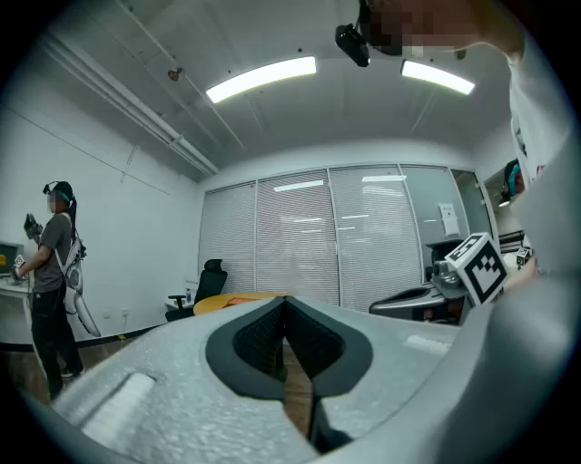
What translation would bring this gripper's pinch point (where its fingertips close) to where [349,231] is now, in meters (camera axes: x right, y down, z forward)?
(0.777, -0.033, 1.554)

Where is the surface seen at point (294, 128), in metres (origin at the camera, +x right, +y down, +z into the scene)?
(0.113, -1.903, 2.210)

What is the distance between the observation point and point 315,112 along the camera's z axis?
6.994 feet

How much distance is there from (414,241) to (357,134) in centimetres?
189.7

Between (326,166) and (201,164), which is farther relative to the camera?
(201,164)

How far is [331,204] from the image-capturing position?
5.873 feet

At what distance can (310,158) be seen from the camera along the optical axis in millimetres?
2004

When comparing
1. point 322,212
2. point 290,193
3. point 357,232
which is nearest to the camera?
point 357,232

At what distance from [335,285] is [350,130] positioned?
2.505 meters

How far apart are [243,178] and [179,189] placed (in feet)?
4.088

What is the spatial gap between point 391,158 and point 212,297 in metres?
3.043

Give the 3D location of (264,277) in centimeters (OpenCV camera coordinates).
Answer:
(-32.6, 65.5, 179.9)

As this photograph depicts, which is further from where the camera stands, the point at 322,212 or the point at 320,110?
the point at 320,110

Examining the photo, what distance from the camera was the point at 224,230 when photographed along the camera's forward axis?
212.1 cm

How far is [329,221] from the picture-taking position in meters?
1.752

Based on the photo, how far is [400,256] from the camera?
1.438 meters

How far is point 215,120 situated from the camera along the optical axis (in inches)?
79.34

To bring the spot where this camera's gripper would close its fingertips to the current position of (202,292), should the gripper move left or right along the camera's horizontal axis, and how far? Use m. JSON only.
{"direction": "left", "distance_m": 1.214}

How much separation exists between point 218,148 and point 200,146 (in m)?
0.431

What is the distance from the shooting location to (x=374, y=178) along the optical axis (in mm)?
1718

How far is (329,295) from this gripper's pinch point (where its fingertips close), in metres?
1.714

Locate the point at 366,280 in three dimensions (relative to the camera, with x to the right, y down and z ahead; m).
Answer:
(0.952, 0.621, 1.493)

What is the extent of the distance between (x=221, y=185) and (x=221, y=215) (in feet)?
1.948

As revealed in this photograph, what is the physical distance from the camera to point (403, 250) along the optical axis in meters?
1.441

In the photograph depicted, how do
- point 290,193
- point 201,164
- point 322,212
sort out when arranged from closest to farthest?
point 322,212, point 290,193, point 201,164

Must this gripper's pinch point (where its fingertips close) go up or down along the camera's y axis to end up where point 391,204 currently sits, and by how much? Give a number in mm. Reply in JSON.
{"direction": "up", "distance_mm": 403}
